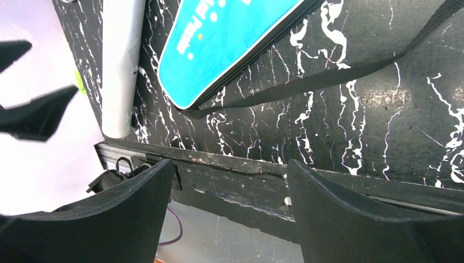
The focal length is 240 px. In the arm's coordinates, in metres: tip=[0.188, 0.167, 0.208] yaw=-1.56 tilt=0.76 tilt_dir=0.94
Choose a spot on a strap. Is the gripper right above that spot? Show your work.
Strap: at (334, 76)
Spot straight below the gripper: (327, 96)
Error right in the image ≈ 0.003 m
Error up in the image ≈ 0.024 m
Image right, in the arm's axes = (cos(yaw), sin(yaw)) = (cos(-1.56), sin(-1.56)) = (0.011, -1.000)
Image up, in the arm's axes = (-sin(yaw), cos(yaw)) = (1.000, 0.011)
Move = error right × image right + error up × image up = 0.003 × (0.011, -1.000) + 0.024 × (1.000, 0.011) = (0.024, -0.003) m
New position = tip + move = (0.188, 0.167) + (0.024, -0.003) = (0.212, 0.164) m
Length of the move = √(0.024² + (-0.003)²) = 0.024 m
Lined up (within 0.02 m)? 0.024 ≥ 0.02, so no
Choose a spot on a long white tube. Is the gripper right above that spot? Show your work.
Long white tube: at (123, 11)
Spot straight below the gripper: (327, 96)
Error right in the image ≈ -0.331 m
Error up in the image ≈ 0.099 m
Image right, in the arm's axes = (cos(yaw), sin(yaw)) = (cos(-1.56), sin(-1.56)) = (0.011, -1.000)
Image up, in the arm's axes = (-sin(yaw), cos(yaw)) = (1.000, 0.011)
Move = error right × image right + error up × image up = -0.331 × (0.011, -1.000) + 0.099 × (1.000, 0.011) = (0.095, 0.332) m
New position = tip + move = (0.188, 0.167) + (0.095, 0.332) = (0.283, 0.499) m
Length of the move = √(0.095² + 0.332²) = 0.345 m
Lined up (within 0.02 m)? 0.345 ≥ 0.02, so no
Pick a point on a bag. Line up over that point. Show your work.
Bag: at (183, 87)
Spot straight below the gripper: (327, 96)
Error right in the image ≈ -0.238 m
Error up in the image ≈ -0.021 m, after correcting for the viewing angle (in raw pixels, the point is above the landing spot)
Image right, in the arm's axes = (cos(yaw), sin(yaw)) = (cos(-1.56), sin(-1.56)) = (0.011, -1.000)
Image up, in the arm's axes = (-sin(yaw), cos(yaw)) = (1.000, 0.011)
Move = error right × image right + error up × image up = -0.238 × (0.011, -1.000) + (-0.021) × (1.000, 0.011) = (-0.024, 0.238) m
New position = tip + move = (0.188, 0.167) + (-0.024, 0.238) = (0.164, 0.405) m
Length of the move = √((-0.024)² + 0.238²) = 0.239 m
Already lined up (within 0.02 m)? 0.239 ≥ 0.02, so no
